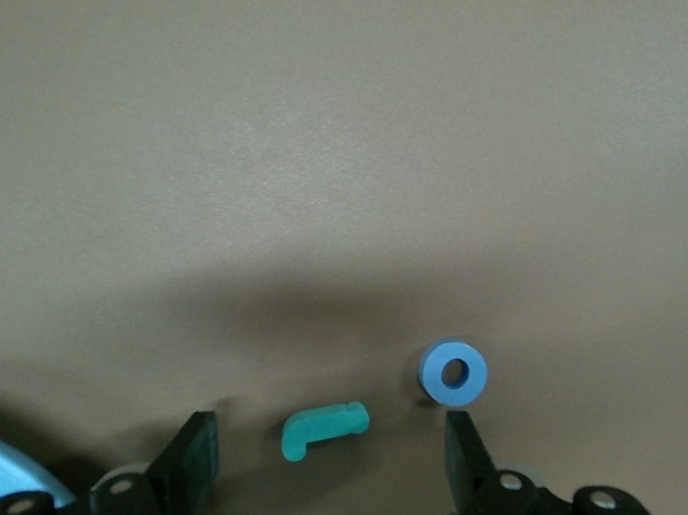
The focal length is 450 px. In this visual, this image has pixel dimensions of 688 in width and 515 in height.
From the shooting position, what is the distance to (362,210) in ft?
0.56

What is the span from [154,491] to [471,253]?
0.427 feet

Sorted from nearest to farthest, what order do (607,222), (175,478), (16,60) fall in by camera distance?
(175,478)
(16,60)
(607,222)

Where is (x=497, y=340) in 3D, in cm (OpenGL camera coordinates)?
(6.1, -3.3, -17.8)

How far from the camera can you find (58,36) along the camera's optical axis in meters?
0.16

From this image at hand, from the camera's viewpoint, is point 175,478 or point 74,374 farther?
point 74,374

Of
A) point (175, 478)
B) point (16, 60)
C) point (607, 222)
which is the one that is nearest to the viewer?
point (175, 478)

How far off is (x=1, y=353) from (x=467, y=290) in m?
0.17

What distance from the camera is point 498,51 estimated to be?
0.17 meters

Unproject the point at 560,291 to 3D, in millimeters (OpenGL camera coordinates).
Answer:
(88, -14, -180)

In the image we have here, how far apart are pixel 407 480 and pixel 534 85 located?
0.16 meters

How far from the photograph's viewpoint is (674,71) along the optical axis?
0.592 ft

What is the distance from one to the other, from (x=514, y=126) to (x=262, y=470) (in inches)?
6.49

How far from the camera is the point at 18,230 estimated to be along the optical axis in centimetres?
16.2

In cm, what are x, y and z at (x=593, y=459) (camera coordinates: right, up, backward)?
(10.4, -8.4, -18.3)

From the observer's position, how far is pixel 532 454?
18.1cm

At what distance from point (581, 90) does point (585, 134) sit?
0.02m

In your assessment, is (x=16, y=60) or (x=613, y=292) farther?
(x=613, y=292)

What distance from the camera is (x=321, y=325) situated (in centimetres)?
17.2

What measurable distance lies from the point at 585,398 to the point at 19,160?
234mm

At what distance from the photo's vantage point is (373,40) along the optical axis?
170mm

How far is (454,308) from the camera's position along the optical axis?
176 mm

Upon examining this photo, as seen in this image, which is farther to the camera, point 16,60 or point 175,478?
point 16,60
